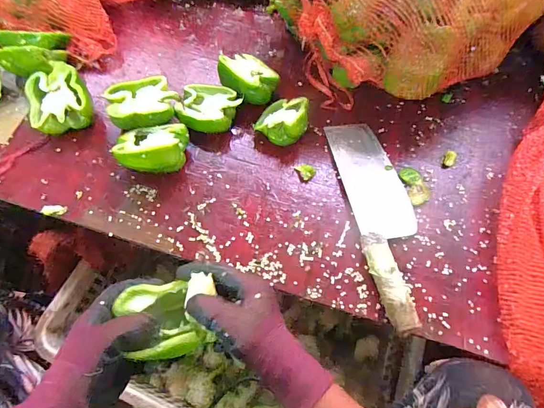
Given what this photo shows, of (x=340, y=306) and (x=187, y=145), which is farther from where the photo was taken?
(x=187, y=145)

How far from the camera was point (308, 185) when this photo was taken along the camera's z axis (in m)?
0.528

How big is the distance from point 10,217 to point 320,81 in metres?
0.743

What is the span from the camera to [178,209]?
0.497 m

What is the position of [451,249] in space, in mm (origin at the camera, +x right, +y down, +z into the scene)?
(250, 64, 500)

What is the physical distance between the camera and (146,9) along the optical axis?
0.708m

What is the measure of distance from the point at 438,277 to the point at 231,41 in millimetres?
546

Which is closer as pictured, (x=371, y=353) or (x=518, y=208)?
(x=518, y=208)

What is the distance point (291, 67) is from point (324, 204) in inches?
11.17

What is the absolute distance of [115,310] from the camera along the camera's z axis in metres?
0.350

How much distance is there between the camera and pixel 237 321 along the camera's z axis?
1.065ft

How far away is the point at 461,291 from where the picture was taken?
47.2 cm

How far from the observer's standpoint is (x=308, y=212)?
0.508 meters

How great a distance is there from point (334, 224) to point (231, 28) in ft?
1.488

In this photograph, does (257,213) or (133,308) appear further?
(257,213)

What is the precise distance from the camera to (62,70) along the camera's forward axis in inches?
21.60

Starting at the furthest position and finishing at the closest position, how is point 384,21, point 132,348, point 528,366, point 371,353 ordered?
point 371,353 > point 384,21 > point 528,366 > point 132,348

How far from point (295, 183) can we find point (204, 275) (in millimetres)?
220

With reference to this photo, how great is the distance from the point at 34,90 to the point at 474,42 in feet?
2.110

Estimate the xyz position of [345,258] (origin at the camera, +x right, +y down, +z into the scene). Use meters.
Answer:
(0.098, 0.073, 0.480)

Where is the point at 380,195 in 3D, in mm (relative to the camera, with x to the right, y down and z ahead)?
(160, -13, 526)

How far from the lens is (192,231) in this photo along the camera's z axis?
48.3cm

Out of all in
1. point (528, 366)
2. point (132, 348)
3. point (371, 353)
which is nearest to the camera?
point (132, 348)
